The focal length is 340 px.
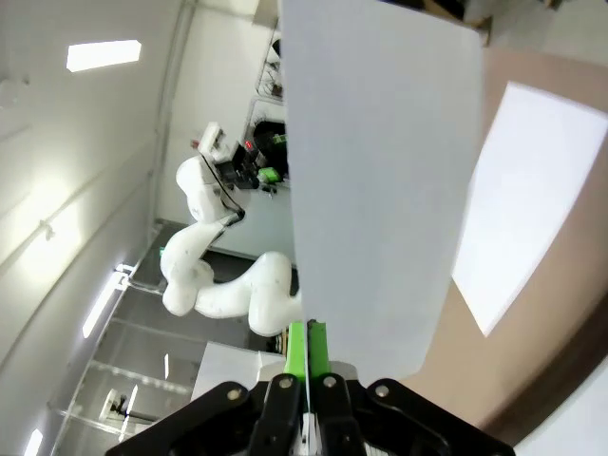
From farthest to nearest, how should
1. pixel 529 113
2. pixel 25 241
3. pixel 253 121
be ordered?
pixel 253 121, pixel 25 241, pixel 529 113

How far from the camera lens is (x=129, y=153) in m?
3.504

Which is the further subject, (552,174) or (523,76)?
(523,76)

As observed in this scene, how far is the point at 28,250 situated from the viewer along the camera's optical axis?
1893 mm

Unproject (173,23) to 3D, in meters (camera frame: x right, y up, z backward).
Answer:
(-1.598, 2.633, -3.366)

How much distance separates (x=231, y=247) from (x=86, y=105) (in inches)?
132.91

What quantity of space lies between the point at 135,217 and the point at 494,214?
4.626m

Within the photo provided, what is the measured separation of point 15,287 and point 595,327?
2778 mm

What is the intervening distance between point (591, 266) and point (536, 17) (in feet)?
6.214

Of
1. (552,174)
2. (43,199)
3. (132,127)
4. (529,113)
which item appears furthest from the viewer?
(132,127)

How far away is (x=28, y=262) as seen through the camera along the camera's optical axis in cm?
191.8

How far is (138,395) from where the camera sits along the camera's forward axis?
3.119 meters

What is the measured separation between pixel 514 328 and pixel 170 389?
3.808 m

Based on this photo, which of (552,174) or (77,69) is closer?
(552,174)

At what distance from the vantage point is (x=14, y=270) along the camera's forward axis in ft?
5.722

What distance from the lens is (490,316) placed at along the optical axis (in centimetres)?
38.6

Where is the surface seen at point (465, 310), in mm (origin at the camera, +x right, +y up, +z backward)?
(225, -98, -443)

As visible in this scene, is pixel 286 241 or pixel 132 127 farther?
pixel 286 241

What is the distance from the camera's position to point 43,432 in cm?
215.6

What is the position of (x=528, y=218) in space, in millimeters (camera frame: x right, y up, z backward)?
(270, 26, -354)

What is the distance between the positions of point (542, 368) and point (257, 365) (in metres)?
1.314

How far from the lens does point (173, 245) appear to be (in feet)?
3.334

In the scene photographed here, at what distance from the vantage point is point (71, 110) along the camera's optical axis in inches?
81.89
